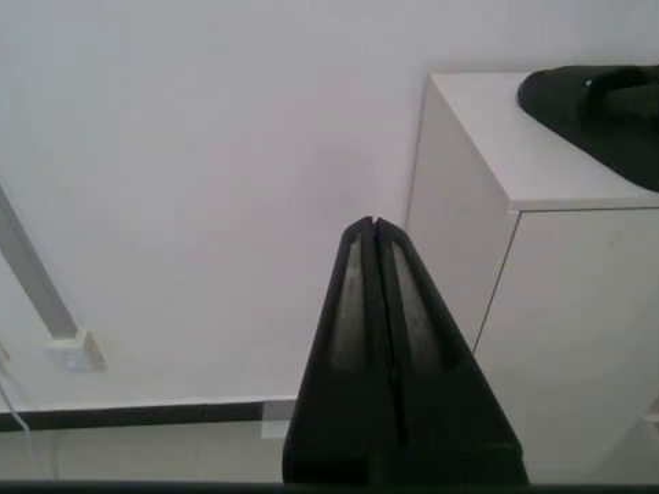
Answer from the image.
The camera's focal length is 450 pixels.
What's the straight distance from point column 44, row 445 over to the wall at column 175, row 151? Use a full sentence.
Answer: The 3D distance between point column 44, row 445 and the wall at column 175, row 151 comes to 29.8 inches.
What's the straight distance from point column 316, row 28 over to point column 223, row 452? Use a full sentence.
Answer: The 3D distance between point column 316, row 28 and point column 223, row 452 comes to 32.2 inches.
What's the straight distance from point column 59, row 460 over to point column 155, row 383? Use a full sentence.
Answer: The 3D distance between point column 59, row 460 and point column 155, row 383 comes to 10.7 inches.
